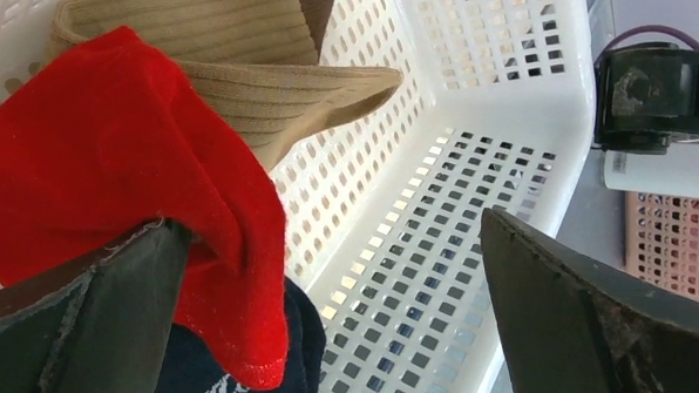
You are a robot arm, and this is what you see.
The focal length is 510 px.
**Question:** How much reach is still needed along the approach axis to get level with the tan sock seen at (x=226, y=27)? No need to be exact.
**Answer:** 10 centimeters

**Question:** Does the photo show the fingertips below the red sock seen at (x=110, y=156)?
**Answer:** Yes

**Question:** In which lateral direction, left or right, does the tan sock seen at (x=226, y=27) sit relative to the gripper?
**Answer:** Left

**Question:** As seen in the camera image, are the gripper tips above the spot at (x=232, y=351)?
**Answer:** Yes

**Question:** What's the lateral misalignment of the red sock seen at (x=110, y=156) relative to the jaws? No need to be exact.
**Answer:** 6 centimeters to the left

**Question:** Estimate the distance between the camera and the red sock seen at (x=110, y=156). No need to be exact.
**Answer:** 14 centimeters

